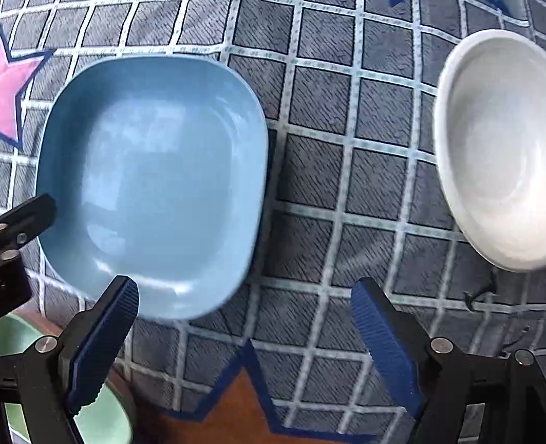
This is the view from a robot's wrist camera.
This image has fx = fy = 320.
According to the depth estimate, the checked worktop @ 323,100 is 160 millimetres from the camera.
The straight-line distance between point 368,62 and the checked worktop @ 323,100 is 36 millimetres.
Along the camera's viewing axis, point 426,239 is 163 millimetres out.
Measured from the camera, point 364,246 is 165 millimetres away.
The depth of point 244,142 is 151 millimetres.
